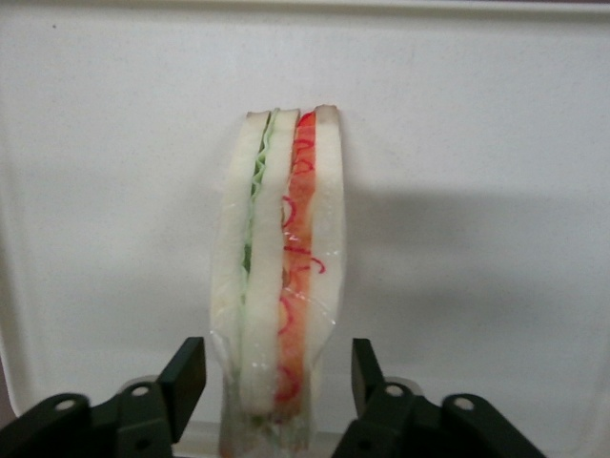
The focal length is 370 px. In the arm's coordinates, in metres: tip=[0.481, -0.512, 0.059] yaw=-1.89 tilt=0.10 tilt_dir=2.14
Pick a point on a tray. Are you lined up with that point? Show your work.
Tray: pixel (473, 104)
Going straight down, the gripper lands at: (280, 352)
Error right in the picture ≈ 0.093 m
Error up in the picture ≈ 0.108 m
Picture right, in the arm's axes = (cos(yaw), sin(yaw)) = (cos(-1.89), sin(-1.89)) = (-0.314, -0.949)
Picture up, in the arm's axes = (-sin(yaw), cos(yaw)) = (0.949, -0.314)
Move = error right * picture right + error up * picture up = 0.093 * (-0.314, -0.949) + 0.108 * (0.949, -0.314) = (0.073, -0.122) m
New position = tip + move = (0.481, -0.512) + (0.073, -0.122) = (0.554, -0.634) m
Length of the move = sqrt(0.073^2 + (-0.122)^2) = 0.142 m
Lined up (within 0.02 m)? 0.142 >= 0.02, so no
